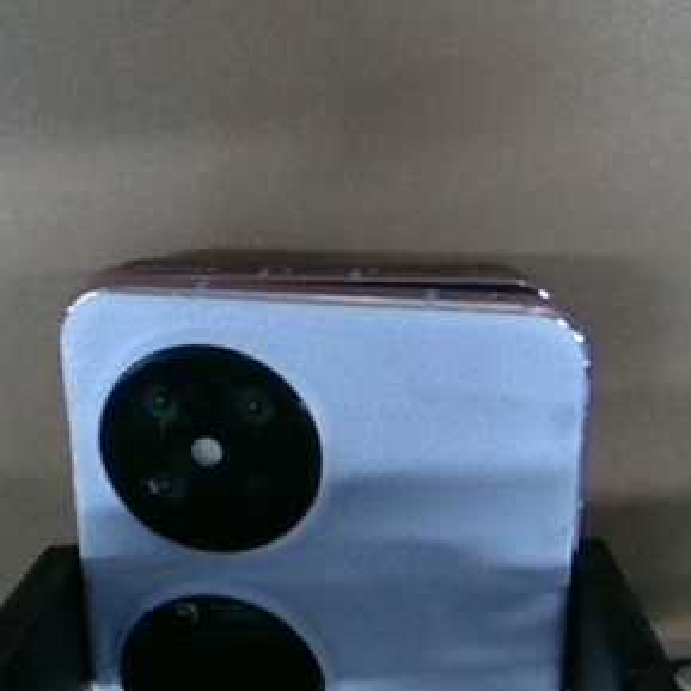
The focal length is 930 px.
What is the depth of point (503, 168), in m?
0.14
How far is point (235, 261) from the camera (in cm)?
14.2
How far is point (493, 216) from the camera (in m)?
0.14
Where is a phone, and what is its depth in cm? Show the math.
Position in the image: (331, 455)
Edge pixels: (80, 521), (574, 539)
Apparent size = sqrt((574 - 80)^2 + (539 - 521)^2) = 494 px
True size: about 7.2 cm
Distance = focal length * true size / apparent size = 930 * 7.2 / 494 = 13.6 cm
